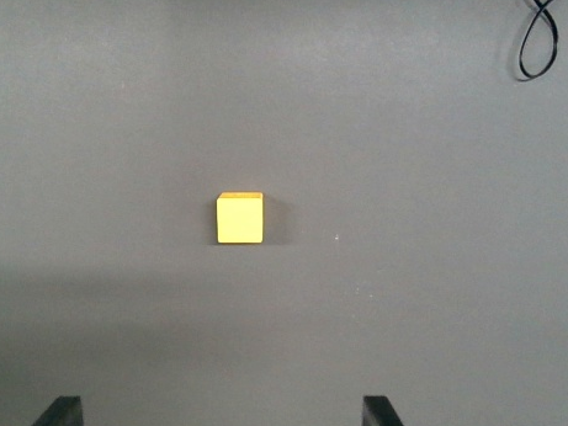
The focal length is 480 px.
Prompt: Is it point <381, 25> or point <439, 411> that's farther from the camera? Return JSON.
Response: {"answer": "point <439, 411>"}

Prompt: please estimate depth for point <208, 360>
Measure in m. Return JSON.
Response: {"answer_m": 0.608}

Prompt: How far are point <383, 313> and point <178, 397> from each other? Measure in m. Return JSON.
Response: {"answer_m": 0.293}

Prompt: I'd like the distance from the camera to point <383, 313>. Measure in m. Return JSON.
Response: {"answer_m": 0.604}

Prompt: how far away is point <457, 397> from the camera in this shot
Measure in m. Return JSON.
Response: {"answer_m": 0.627}

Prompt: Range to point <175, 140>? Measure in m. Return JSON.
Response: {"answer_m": 0.559}

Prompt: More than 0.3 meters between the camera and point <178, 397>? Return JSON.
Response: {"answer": true}

